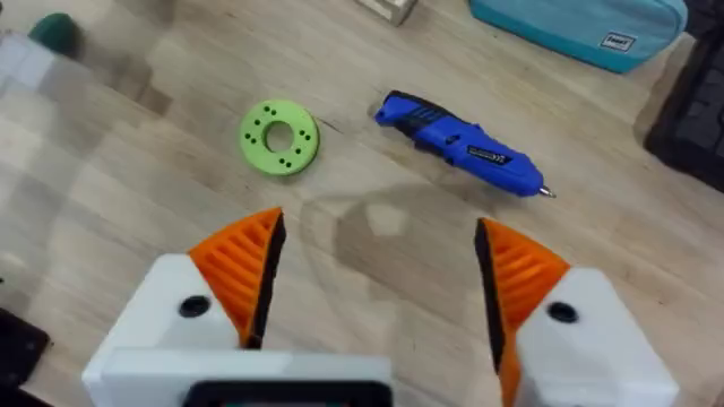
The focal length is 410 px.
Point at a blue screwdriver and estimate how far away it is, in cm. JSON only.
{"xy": [444, 135], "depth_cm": 46.0}
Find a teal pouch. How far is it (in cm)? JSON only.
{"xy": [612, 33], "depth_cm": 45.5}
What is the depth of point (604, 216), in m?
0.50
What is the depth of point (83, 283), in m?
0.49
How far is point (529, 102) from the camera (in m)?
0.50
